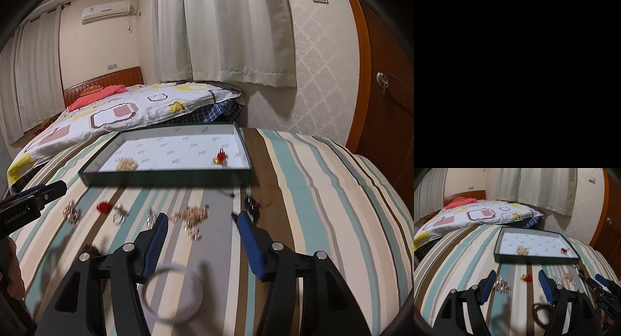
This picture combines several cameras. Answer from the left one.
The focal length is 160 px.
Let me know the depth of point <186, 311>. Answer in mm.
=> About 109 millimetres from the camera.
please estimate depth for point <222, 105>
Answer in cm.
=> Close to 83.5 centimetres.
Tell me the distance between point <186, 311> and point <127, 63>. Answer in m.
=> Roughly 3.081 metres in a straight line.
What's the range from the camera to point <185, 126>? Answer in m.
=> About 0.402 metres.
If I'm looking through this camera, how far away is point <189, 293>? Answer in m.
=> That's 0.126 metres.
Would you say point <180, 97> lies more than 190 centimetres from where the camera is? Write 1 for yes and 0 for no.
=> 0
